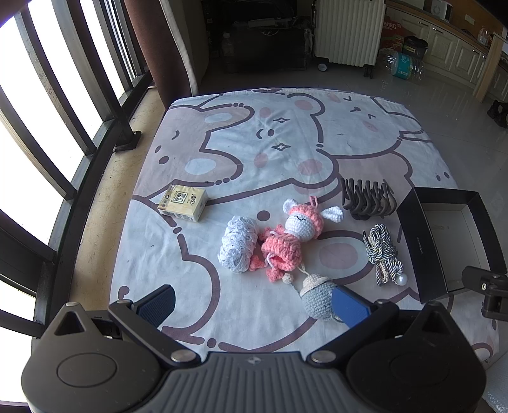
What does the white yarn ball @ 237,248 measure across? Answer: 4.9 cm wide.
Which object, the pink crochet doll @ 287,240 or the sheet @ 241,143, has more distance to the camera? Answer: The farther one is the sheet.
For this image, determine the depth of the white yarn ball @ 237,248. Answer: It's 32.0 cm away.
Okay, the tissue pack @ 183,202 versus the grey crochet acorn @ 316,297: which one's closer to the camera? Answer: The grey crochet acorn, it seems.
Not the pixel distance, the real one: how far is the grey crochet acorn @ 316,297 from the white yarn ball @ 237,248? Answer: ~12.2 cm
